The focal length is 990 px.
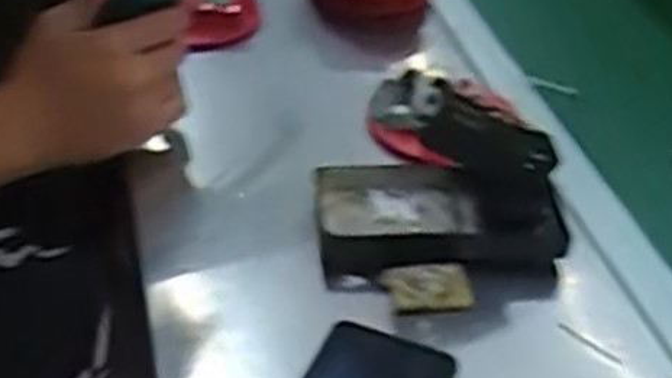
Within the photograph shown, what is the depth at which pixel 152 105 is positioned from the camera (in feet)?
2.261

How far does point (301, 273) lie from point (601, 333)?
0.357 metres

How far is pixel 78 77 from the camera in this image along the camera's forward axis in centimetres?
66.3

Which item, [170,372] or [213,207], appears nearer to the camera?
[213,207]

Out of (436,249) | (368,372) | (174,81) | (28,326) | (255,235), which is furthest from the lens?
(255,235)

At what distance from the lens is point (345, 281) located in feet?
2.064

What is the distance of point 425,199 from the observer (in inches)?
26.78

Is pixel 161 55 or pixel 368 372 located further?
pixel 161 55

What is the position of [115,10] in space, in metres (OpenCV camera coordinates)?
(-0.149, -0.121, 0.678)

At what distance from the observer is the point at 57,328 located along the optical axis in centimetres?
80.9

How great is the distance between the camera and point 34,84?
66.1cm

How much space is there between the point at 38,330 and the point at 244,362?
0.222 meters

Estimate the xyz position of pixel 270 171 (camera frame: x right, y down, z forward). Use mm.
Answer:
(-56, -15, 851)

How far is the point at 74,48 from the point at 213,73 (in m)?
0.191

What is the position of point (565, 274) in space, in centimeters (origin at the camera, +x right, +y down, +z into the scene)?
(15.1, 5.6, 64.1)

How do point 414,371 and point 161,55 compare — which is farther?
point 161,55

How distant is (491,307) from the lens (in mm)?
690

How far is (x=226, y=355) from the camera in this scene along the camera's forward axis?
37.69 inches

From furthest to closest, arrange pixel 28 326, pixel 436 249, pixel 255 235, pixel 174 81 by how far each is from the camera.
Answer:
pixel 255 235 > pixel 28 326 > pixel 174 81 > pixel 436 249

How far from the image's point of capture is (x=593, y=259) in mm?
641

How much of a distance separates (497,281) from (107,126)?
0.286 metres

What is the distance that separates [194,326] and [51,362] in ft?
0.582
